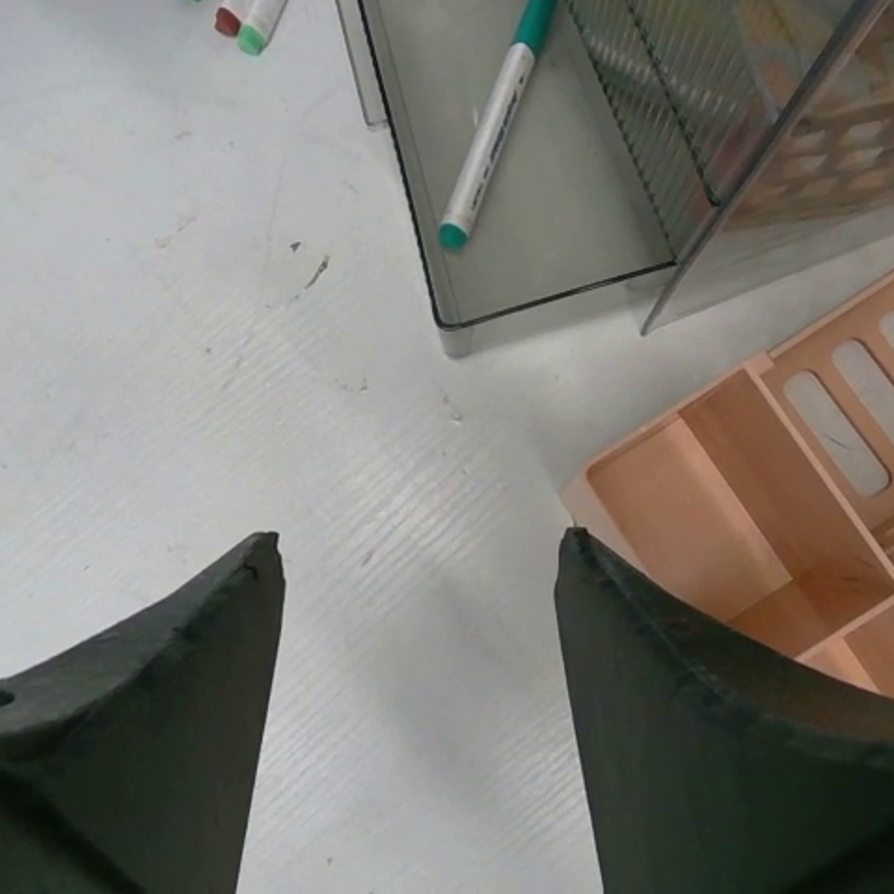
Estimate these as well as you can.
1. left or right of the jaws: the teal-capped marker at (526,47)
right
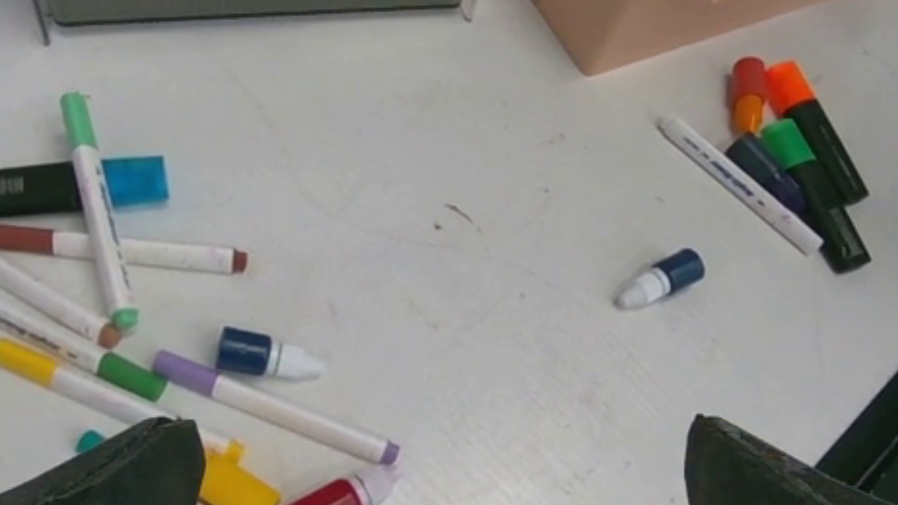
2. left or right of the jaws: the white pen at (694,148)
right
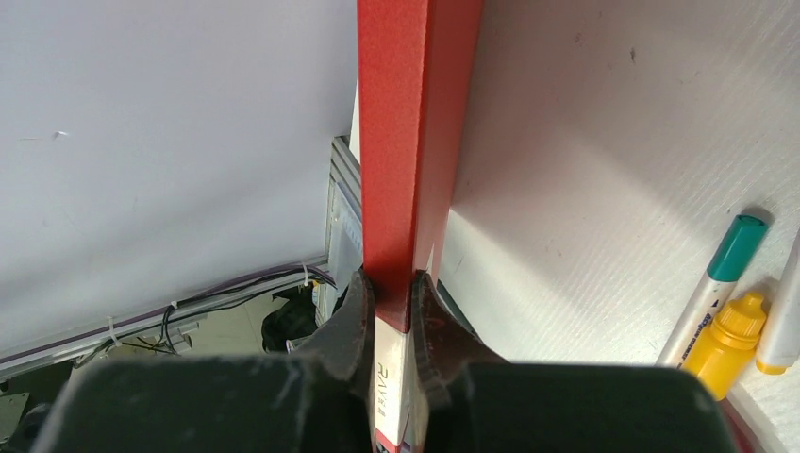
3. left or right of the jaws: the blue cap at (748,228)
right
